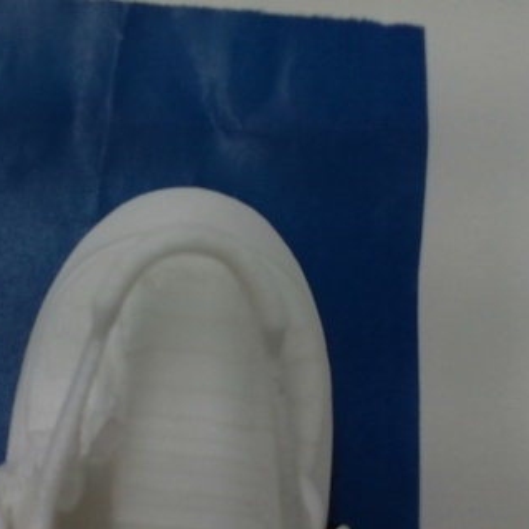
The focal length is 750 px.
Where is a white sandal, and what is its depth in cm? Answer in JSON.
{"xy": [171, 422], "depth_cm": 12.0}
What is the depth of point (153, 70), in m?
0.145
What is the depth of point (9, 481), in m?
0.118
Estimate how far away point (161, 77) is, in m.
0.146
